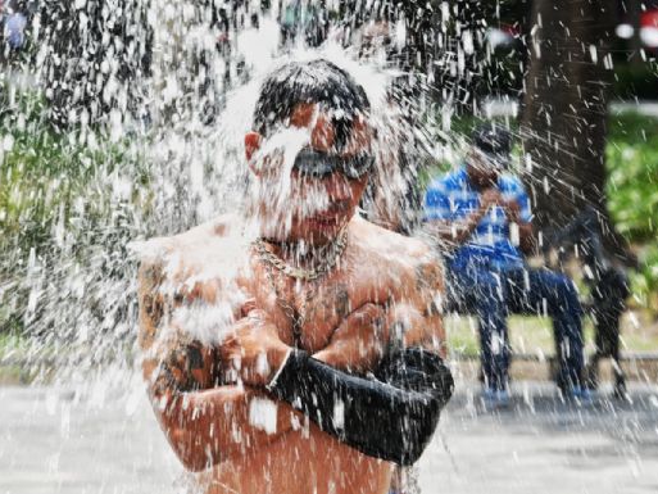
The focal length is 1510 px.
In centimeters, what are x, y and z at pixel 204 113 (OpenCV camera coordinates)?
(-62, -67, 758)

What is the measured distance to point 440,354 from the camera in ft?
9.07

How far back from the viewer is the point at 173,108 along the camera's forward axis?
10.1 metres

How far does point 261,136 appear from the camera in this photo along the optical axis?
272 centimetres

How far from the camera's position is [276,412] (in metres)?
2.64

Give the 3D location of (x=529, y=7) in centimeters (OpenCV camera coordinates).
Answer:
(209, -251, 1584)

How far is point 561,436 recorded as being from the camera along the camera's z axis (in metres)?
8.03

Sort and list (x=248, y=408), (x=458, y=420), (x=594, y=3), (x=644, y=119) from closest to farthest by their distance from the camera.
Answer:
(x=248, y=408)
(x=458, y=420)
(x=594, y=3)
(x=644, y=119)

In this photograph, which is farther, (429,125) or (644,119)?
(644,119)

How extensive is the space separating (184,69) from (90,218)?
6.88 feet

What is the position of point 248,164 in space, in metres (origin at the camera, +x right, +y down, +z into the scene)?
(-0.15, -0.15, 2.77)

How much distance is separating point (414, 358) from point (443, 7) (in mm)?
11389

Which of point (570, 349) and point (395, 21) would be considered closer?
point (570, 349)

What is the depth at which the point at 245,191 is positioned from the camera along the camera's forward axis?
2.90m

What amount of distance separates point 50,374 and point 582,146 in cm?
448

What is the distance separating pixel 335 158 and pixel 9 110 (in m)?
12.8

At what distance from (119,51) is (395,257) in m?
10.2

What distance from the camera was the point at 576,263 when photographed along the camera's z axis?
10290mm

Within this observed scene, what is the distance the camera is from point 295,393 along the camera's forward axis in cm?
255

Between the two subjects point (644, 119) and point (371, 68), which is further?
point (644, 119)

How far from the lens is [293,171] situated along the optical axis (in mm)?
2668

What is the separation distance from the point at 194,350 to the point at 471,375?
24.1ft

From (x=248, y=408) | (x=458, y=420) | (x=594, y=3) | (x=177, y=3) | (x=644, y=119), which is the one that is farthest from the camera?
(x=644, y=119)
